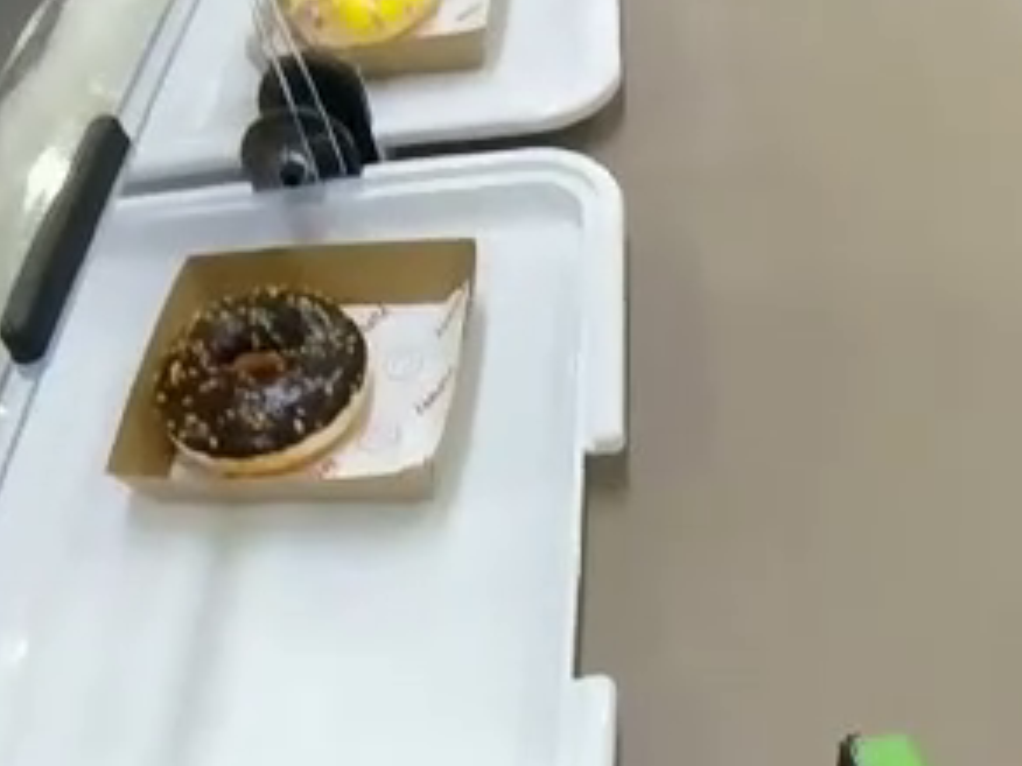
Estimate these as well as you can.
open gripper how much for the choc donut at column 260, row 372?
9.1cm.
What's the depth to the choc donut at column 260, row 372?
53.3cm.
